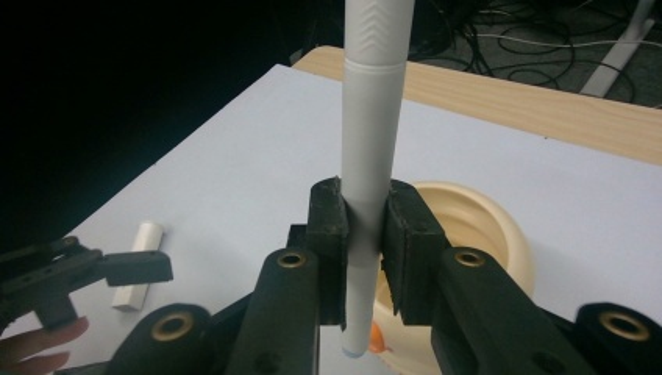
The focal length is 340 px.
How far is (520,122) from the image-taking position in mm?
360

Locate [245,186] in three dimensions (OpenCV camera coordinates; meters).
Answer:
(-0.095, -0.001, 0.383)

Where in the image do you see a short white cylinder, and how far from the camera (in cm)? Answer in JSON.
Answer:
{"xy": [149, 238], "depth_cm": 34.2}

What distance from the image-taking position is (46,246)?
0.739ft

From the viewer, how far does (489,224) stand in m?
0.185

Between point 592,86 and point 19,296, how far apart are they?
149.1cm

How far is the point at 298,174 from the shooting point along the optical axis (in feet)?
1.223

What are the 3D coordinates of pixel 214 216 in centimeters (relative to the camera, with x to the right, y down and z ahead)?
(-12.4, 3.1, 36.5)

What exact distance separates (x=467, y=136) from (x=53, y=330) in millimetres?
366

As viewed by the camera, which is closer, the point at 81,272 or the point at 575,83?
the point at 81,272

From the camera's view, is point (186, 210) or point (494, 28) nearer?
point (186, 210)

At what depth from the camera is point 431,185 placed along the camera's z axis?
7.89 inches

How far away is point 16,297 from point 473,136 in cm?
37.2

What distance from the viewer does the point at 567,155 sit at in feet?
0.981

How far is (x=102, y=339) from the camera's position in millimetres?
304

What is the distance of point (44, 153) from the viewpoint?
28.58 inches

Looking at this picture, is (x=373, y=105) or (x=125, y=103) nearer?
(x=373, y=105)

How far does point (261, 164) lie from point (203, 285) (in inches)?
5.89
